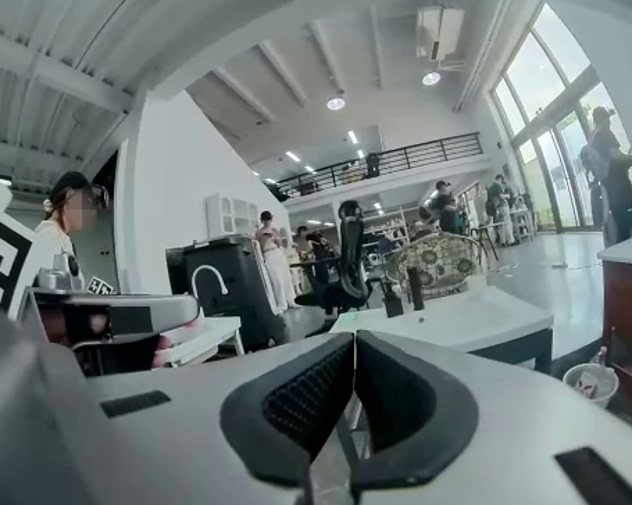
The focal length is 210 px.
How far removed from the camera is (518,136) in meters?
3.093

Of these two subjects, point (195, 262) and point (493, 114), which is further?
point (493, 114)

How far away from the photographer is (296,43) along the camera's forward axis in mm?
3836

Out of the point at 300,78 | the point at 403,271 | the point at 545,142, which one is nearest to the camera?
the point at 403,271

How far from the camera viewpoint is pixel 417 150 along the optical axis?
17.063 ft

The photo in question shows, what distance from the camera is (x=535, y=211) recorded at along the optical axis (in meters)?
3.272

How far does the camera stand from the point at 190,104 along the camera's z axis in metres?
2.816

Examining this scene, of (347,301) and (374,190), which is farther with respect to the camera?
(374,190)

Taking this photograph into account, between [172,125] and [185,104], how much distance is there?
22.47 inches

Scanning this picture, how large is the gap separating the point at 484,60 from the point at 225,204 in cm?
624.9

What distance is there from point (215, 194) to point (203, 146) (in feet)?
3.112

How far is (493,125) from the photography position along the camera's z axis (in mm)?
3632

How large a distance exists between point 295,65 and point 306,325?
6.290m

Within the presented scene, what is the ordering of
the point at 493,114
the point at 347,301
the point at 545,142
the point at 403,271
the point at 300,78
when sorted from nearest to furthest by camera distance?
the point at 403,271
the point at 347,301
the point at 545,142
the point at 493,114
the point at 300,78

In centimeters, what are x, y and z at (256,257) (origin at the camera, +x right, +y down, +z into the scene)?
(-53.3, 4.7, 189.0)

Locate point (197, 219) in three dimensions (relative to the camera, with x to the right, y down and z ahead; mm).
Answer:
(-1680, -427, 2844)

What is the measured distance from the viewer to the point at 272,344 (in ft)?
5.756

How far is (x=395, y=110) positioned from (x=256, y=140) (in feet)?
15.317

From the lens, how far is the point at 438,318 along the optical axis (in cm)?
62.6

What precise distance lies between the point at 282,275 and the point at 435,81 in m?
6.082

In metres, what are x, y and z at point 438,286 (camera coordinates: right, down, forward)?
(0.589, 0.180, 0.913)

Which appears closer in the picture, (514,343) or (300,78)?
(514,343)

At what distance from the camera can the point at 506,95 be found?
2964 millimetres
